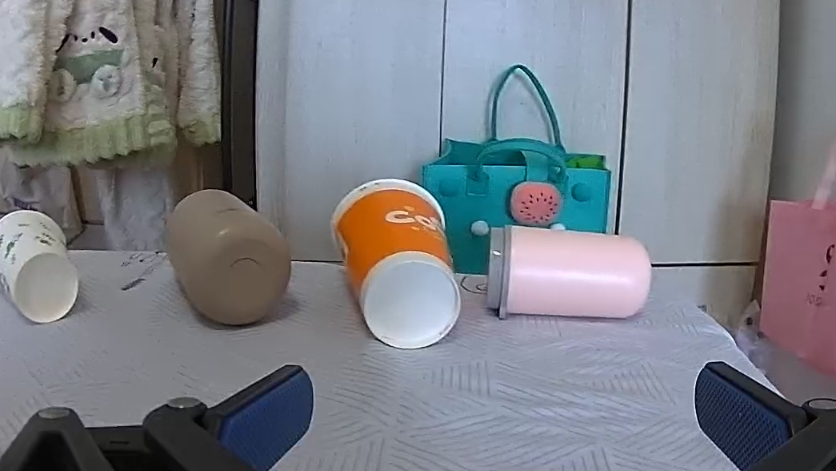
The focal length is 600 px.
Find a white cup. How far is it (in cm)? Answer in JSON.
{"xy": [25, 252], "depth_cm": 31.1}
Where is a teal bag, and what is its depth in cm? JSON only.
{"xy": [487, 184], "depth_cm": 92.0}
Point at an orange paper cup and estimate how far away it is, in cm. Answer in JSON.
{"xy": [390, 227], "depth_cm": 38.3}
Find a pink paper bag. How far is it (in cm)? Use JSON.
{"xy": [830, 252], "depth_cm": 88.0}
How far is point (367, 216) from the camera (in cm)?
40.9
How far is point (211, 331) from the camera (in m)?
0.352
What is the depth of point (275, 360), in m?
0.325
